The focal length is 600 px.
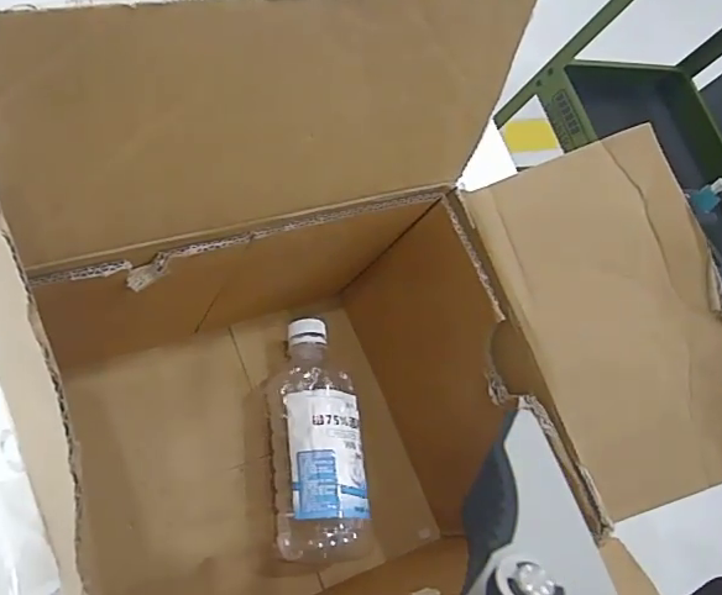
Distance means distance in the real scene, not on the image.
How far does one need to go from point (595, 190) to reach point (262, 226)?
226 millimetres

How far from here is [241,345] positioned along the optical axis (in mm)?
480

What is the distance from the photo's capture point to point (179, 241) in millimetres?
315

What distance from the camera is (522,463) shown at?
11.2cm

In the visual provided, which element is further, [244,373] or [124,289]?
[244,373]

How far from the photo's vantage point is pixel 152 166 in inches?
10.63

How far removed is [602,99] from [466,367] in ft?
2.920

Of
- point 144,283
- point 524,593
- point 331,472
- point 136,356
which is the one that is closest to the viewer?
point 524,593

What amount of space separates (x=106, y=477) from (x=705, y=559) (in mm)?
1597

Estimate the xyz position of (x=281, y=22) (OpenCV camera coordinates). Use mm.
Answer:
(-34, -117, 266)

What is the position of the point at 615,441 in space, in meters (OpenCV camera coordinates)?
(0.152, 0.088, 0.393)

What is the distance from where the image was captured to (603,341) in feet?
1.351

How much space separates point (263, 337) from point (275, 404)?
0.295 feet

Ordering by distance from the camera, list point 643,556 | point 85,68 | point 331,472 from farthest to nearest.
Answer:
point 643,556
point 331,472
point 85,68

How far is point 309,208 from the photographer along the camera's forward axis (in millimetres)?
359

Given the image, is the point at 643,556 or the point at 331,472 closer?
the point at 331,472

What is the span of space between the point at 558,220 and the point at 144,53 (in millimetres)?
291

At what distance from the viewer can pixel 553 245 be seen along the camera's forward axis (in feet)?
1.396

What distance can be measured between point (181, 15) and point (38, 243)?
11.7 centimetres

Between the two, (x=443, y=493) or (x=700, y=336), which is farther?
(x=443, y=493)

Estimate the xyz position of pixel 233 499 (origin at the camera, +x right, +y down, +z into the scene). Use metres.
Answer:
(-0.092, 0.151, 0.425)

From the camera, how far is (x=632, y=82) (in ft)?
4.073

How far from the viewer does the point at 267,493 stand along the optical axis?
17.38 inches
